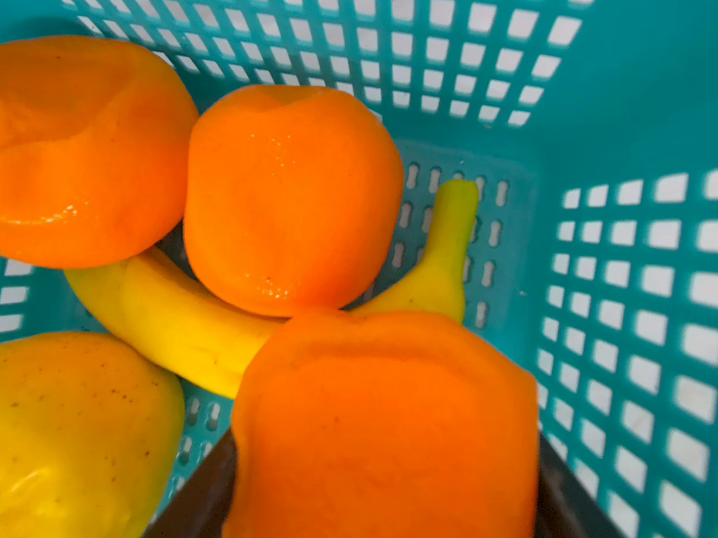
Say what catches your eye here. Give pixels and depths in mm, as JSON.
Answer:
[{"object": "long yellow banana", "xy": [164, 311], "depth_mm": 138}]

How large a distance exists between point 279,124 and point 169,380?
0.093 meters

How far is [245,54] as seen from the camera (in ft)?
0.448

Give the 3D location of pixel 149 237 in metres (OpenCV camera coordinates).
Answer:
(-0.070, -0.011, 0.137)

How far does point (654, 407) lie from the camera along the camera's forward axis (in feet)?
0.306

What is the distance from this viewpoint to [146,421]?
0.135m

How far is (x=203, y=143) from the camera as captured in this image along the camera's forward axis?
0.377 feet

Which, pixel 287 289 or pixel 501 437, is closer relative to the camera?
pixel 501 437

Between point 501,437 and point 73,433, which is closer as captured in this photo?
point 501,437

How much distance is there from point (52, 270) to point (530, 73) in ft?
0.656

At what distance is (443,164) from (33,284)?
0.570ft

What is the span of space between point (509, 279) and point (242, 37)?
0.126 m

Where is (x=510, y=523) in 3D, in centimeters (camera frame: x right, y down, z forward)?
(2.7, 4.1, 7.5)

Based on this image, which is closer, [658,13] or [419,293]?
[658,13]

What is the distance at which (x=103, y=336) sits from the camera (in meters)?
0.142

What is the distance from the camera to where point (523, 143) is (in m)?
0.143

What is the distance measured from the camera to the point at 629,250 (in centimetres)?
10.5

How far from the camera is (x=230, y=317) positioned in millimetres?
135
